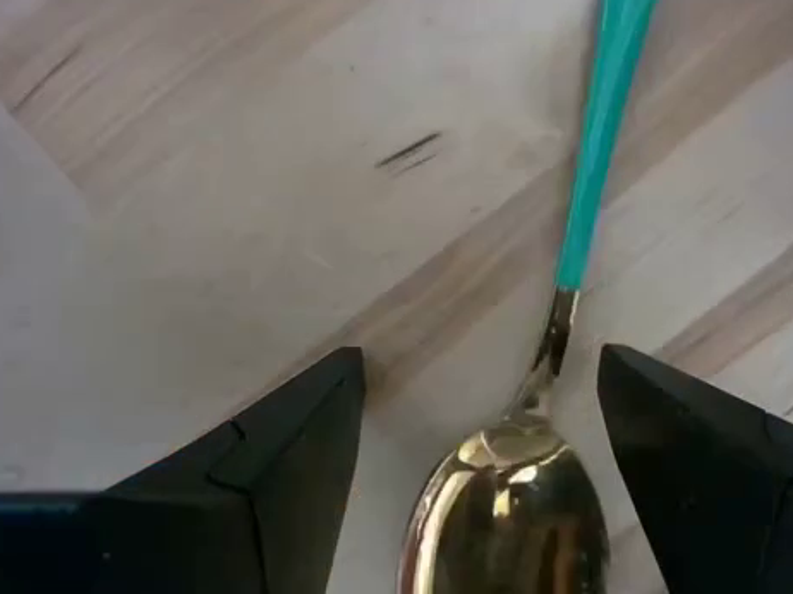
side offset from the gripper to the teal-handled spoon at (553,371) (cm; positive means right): +1.3
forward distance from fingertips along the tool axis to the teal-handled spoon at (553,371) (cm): 0.6
